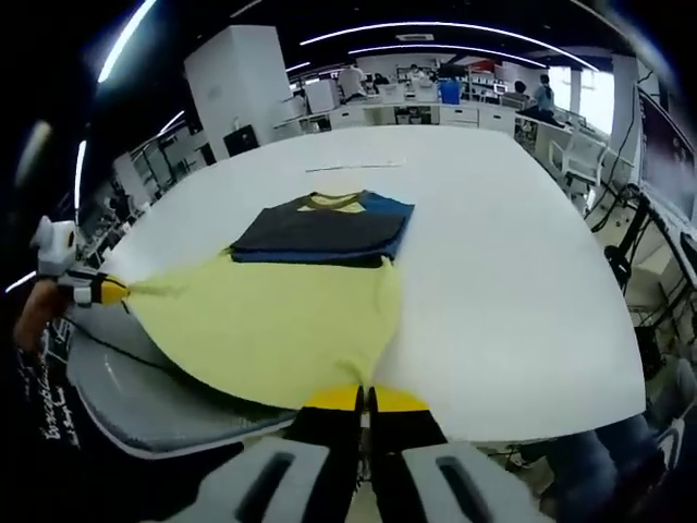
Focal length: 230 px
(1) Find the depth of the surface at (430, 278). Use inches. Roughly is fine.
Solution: 11
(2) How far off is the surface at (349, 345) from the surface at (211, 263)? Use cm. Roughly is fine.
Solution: 31
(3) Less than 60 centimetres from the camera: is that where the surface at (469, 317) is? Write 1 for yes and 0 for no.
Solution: 1
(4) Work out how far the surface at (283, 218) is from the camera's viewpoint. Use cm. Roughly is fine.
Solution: 43
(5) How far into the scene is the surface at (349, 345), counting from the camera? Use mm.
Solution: 206
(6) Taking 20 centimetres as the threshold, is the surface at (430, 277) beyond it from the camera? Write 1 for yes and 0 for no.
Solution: 1
